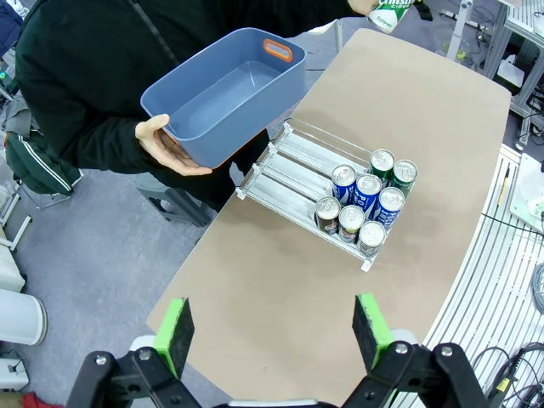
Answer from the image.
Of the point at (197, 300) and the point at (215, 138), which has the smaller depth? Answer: The point at (215, 138)
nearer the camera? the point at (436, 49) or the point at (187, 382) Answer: The point at (187, 382)
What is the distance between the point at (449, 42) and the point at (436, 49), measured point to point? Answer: About 20.5 cm
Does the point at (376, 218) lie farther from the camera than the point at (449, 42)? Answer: No
